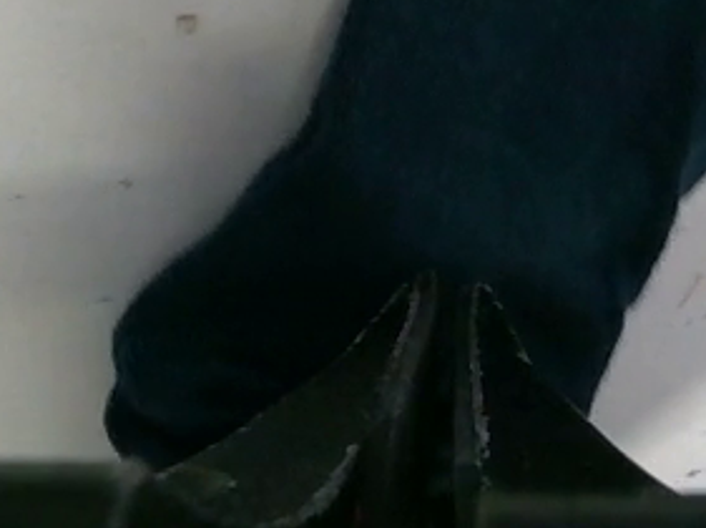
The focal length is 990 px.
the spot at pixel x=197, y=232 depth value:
14.5 centimetres
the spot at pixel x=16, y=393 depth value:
14.4 centimetres
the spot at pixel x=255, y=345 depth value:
14.7 centimetres
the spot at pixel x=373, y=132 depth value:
14.1 centimetres
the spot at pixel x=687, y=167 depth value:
17.4 centimetres
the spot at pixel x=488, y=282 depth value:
15.7 centimetres
